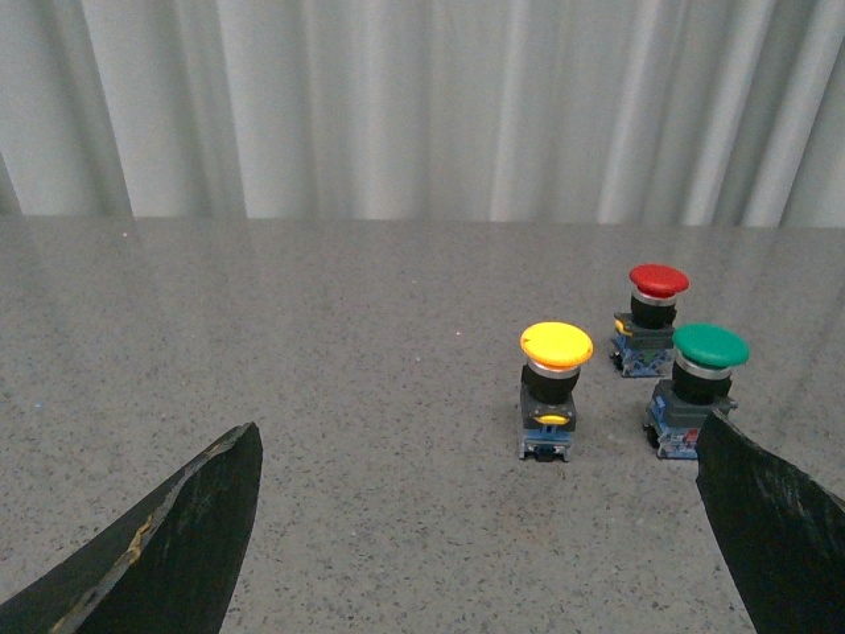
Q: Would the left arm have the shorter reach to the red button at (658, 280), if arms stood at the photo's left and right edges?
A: No
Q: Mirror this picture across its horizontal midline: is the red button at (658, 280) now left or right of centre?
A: Right
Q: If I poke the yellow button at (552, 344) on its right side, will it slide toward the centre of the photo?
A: Yes
